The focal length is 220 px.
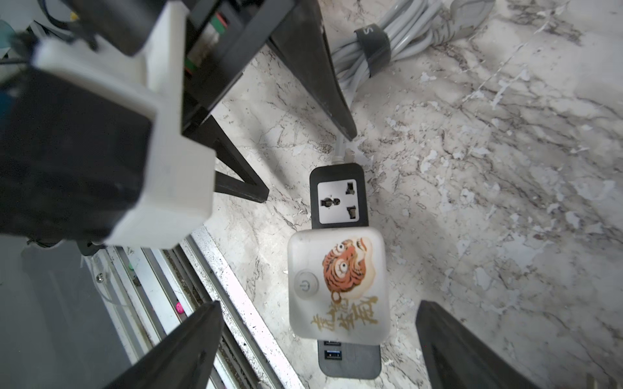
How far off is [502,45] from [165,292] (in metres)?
0.420

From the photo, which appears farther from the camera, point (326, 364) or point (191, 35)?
point (326, 364)

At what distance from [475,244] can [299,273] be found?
161mm

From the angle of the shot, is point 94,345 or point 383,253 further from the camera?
point 94,345

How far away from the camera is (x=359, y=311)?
0.378ft

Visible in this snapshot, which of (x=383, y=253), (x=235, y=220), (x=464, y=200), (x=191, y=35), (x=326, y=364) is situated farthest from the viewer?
(x=235, y=220)

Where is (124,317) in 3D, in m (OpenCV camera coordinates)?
(-0.213, 0.131, 0.244)

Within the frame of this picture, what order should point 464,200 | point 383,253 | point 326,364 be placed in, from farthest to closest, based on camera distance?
1. point 464,200
2. point 326,364
3. point 383,253

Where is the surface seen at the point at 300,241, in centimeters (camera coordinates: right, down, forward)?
(-0.7, 2.7, 12.8)

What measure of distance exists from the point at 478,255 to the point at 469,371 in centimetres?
15.4

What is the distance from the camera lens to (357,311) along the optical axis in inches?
4.55

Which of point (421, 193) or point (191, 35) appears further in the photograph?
point (421, 193)

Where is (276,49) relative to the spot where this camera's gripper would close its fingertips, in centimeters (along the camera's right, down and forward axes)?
(-1.7, -11.0, 0.1)

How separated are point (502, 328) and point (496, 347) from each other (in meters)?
0.015

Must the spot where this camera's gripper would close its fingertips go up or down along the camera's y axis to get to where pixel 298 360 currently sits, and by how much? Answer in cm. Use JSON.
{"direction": "down", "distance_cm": 9.8}

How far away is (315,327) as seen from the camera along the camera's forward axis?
0.120 m

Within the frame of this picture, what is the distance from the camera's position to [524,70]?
0.199m

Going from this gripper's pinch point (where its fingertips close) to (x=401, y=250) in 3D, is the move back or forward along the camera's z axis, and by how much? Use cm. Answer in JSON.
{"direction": "forward", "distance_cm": 10.5}

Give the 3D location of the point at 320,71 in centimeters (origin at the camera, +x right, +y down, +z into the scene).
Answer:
(0.4, -6.0, 11.5)

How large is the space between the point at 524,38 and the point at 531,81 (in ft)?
0.136

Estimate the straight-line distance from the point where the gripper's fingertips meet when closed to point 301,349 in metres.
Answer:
0.143

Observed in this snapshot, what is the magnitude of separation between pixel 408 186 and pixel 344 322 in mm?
136

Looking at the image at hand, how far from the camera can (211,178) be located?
7.7 centimetres

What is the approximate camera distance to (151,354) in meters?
0.065

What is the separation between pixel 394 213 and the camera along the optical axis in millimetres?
206

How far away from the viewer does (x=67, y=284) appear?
26.5 cm

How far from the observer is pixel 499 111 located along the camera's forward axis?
199mm
